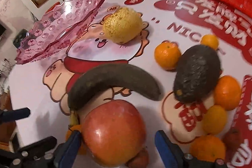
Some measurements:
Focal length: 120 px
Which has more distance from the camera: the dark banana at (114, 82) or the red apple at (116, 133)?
I think the dark banana.
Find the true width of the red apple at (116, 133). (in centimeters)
Best guess: 5.4 cm.
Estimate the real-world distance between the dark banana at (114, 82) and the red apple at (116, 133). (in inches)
~3.4 in
